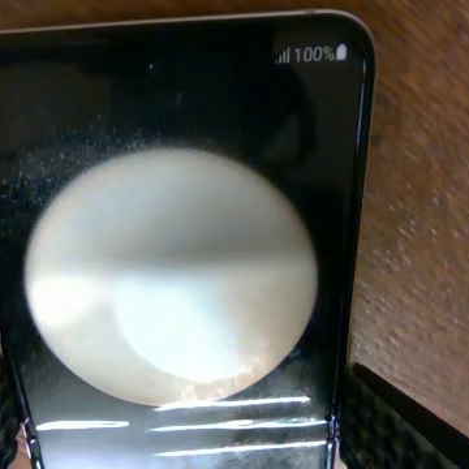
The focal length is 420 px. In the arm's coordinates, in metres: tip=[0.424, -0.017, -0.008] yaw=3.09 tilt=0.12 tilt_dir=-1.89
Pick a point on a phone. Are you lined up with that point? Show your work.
Phone: at (240, 86)
Where the gripper would land: (182, 385)
Error right in the picture ≈ 0.010 m
Error up in the picture ≈ 0.064 m
Picture right, in the arm's axes = (cos(yaw), sin(yaw)) = (cos(3.09), sin(3.09)) = (-0.999, 0.052)
Picture up, in the arm's axes = (-sin(yaw), cos(yaw)) = (-0.052, -0.999)
Move = error right * picture right + error up * picture up = 0.010 * (-0.999, 0.052) + 0.064 * (-0.052, -0.999) = (-0.013, -0.063) m
Target = tip + move = (0.424, -0.017) + (-0.013, -0.063) = (0.411, -0.080) m
Length of the move = sqrt((-0.013)^2 + (-0.063)^2) = 0.064 m
Lined up (within 0.02 m)? 0.064 >= 0.02, so no
